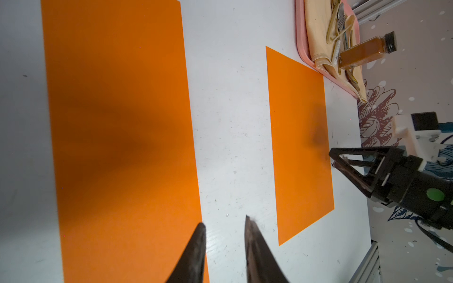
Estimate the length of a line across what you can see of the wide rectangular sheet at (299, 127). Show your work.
Actual span ≈ 29.7 cm
Edges: (295, 61), (306, 227)
Span in pixels = √((306 − 295)² + (227 − 61)²) = 166 px
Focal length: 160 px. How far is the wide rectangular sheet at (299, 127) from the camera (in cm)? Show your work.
Depth = focal length × actual span ÷ span in pixels = 160 × 29.7 ÷ 166 = 28.6 cm
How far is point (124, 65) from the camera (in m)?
0.140
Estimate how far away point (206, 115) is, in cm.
18.5
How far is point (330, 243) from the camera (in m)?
0.342
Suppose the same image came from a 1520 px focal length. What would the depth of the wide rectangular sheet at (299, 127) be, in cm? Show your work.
Depth = focal length × actual span ÷ span in pixels = 1520 × 29.7 ÷ 166 = 272.0 cm
